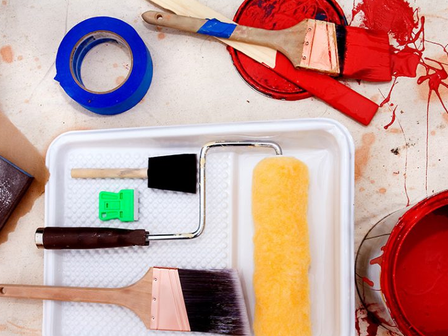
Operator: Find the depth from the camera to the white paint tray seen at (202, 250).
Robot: 65.0 cm.
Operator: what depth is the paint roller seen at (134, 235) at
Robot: 62.0 cm.
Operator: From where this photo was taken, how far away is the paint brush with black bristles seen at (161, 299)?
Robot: 61.9 cm.
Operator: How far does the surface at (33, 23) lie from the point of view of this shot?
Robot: 71.4 cm.
